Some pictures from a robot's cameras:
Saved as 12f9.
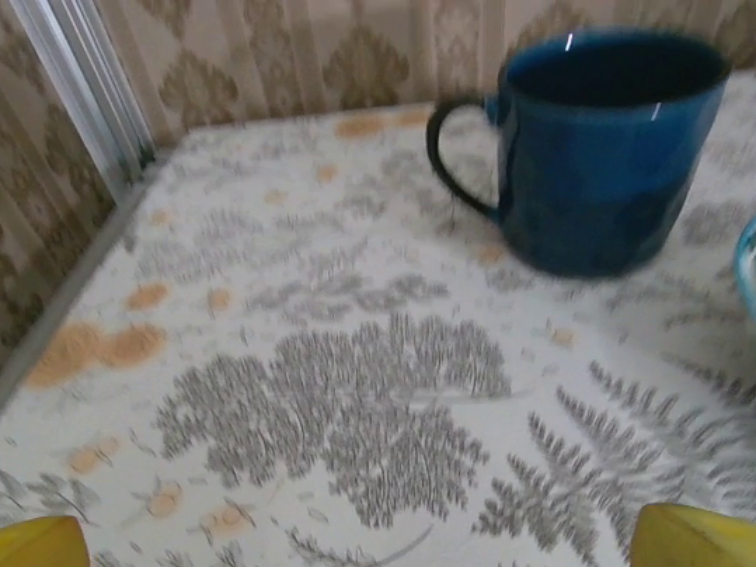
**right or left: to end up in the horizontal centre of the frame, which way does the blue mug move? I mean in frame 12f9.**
left

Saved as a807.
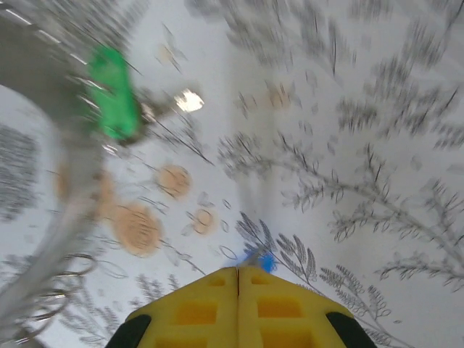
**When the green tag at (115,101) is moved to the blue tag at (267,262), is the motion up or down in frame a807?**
down

